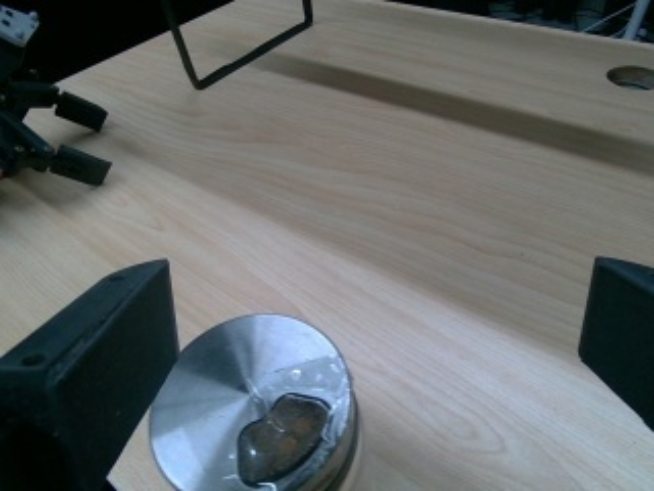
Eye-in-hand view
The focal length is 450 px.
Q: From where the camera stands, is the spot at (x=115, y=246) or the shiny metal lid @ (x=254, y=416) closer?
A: The nearer one is the shiny metal lid @ (x=254, y=416).
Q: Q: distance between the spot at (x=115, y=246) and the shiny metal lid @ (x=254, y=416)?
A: Close to 25.5 cm.
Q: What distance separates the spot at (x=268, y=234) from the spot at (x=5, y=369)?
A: Close to 25.6 cm.
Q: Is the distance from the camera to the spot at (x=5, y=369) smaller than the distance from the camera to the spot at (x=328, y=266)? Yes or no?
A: yes
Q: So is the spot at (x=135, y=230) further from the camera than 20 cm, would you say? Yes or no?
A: yes
